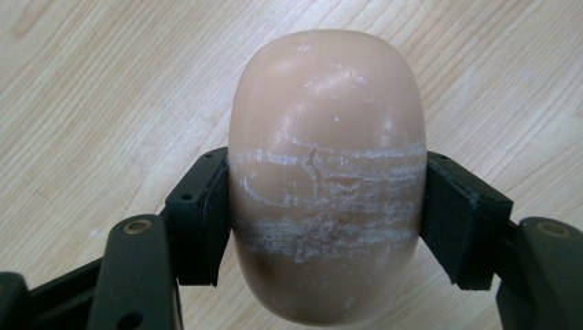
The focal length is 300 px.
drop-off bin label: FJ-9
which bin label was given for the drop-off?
the drop-off bin label is FJ-9.
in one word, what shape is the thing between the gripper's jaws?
oval
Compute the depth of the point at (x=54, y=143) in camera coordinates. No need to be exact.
15 centimeters
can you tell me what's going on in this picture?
a dark gripper has its two jaws on either side of a smooth, tan object. the object has whitish scuffs and cracks across its middle, and there's a pale, streaky surface behind it.
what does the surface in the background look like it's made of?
it looks like light wood or a wood-look finish.
